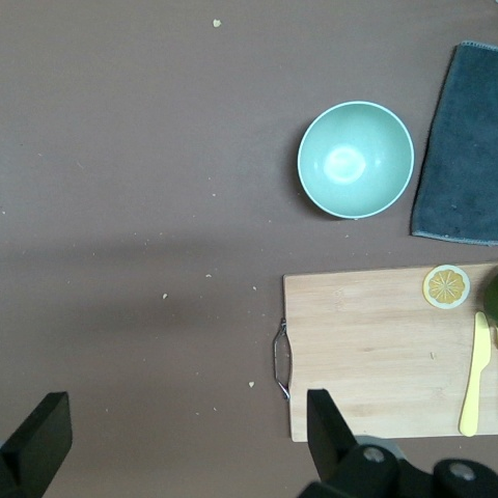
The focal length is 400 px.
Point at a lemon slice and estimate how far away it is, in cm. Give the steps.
Position in the image: (445, 282)
Edge pixels: (430, 303), (462, 271)
Apparent size = √((462 - 430)² + (303 - 271)²) = 45 px
Real size ≈ 5.7 cm
Depth = focal length · real size / apparent size = 400 · 5.7 / 45 = 50.7 cm
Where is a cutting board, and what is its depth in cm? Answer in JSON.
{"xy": [390, 355], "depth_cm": 53.1}
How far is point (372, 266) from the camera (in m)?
0.529
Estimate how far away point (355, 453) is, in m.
0.106
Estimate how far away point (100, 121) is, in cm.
52.1
